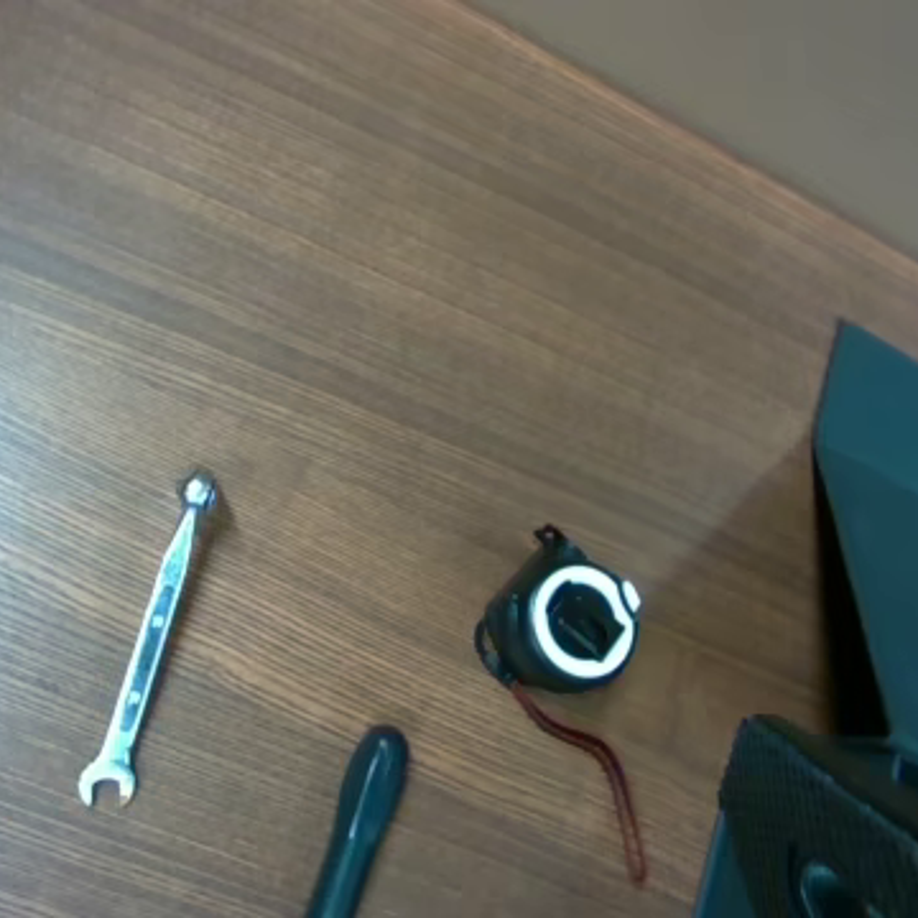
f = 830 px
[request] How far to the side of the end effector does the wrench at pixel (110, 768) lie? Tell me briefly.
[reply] Best guess: 0.084 m left.
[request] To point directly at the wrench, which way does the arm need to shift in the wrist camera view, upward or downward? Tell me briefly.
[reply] Nudge it down.
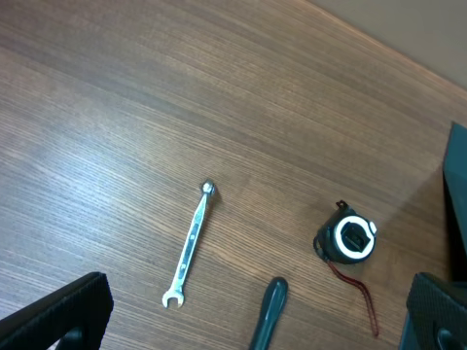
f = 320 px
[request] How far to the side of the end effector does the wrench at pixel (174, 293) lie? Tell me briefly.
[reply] Best guess: 0.084 m left.
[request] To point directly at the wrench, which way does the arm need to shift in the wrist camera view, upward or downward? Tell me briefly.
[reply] Nudge it down.
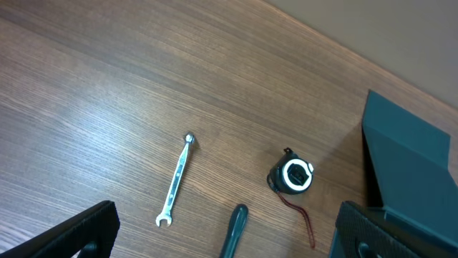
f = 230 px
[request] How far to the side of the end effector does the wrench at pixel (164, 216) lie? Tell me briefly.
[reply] Best guess: 0.083 m left.
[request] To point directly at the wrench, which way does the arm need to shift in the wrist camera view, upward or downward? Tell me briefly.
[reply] Nudge it down.
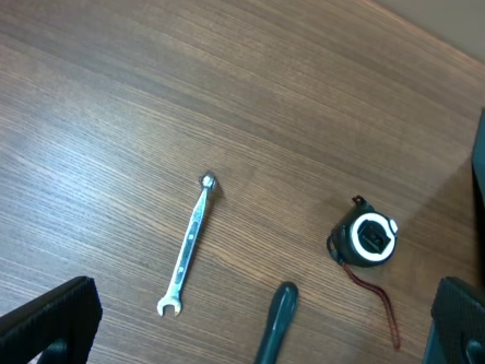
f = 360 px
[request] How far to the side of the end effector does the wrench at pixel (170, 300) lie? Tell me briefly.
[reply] Best guess: 0.084 m left.
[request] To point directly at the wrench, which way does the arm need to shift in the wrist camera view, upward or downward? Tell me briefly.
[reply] Nudge it down.
